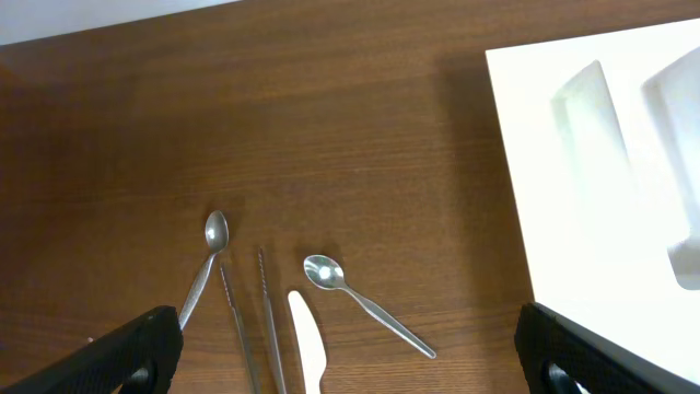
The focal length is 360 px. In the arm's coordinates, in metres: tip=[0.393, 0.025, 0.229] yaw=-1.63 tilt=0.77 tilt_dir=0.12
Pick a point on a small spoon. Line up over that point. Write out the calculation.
Small spoon: pixel (366, 298)
Spot straight below the gripper: (394, 312)
Gap right in the picture ≈ -0.026 m
Gap up in the picture ≈ 0.011 m
Picture right, in the arm's axes = (cos(yaw), sin(yaw)) = (cos(-1.63), sin(-1.63)) = (-0.059, -0.998)
Picture up, in the arm's axes = (-sin(yaw), cos(yaw)) = (0.998, -0.059)
Move = gap right · picture right + gap up · picture up = -0.026 · (-0.059, -0.998) + 0.011 · (0.998, -0.059) = (0.013, 0.025) m
Target = tip + move = (0.393, 0.025) + (0.013, 0.025) = (0.406, 0.050) m
Length of the move = √(0.013² + 0.025²) = 0.028 m
Lined up before the move (within 0.02 m)? 0.028 ≥ 0.02, so no
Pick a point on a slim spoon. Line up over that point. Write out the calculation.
Slim spoon: pixel (209, 263)
Spot straight below the gripper: (394, 312)
Gap right in the picture ≈ -0.186 m
Gap up in the picture ≈ 0.045 m
Picture right, in the arm's axes = (cos(yaw), sin(yaw)) = (cos(-1.63), sin(-1.63)) = (-0.059, -0.998)
Picture up, in the arm's axes = (-sin(yaw), cos(yaw)) = (0.998, -0.059)
Move = gap right · picture right + gap up · picture up = -0.186 · (-0.059, -0.998) + 0.045 · (0.998, -0.059) = (0.056, 0.183) m
Target = tip + move = (0.393, 0.025) + (0.056, 0.183) = (0.449, 0.208) m
Length of the move = √(0.056² + 0.183²) = 0.191 m
Lined up before the move (within 0.02 m)? 0.191 ≥ 0.02, so no
